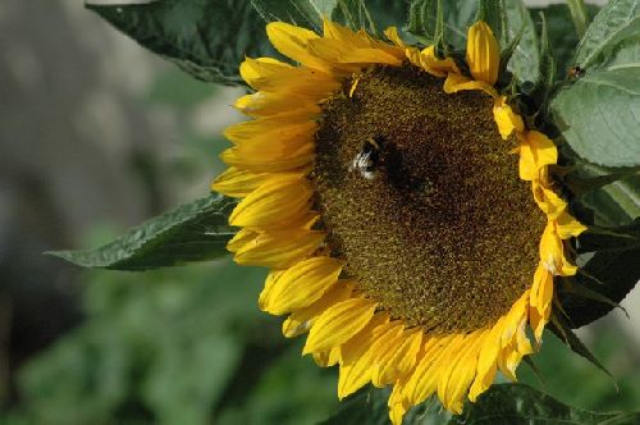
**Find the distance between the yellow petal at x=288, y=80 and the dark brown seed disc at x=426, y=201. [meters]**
0.078 meters

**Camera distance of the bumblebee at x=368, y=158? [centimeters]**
75.5 centimeters

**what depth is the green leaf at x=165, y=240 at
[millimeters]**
776 millimeters

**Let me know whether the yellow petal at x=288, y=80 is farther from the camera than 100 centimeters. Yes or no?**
No

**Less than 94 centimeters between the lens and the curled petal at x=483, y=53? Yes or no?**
Yes

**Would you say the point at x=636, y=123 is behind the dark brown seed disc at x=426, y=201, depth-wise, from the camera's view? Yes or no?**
No

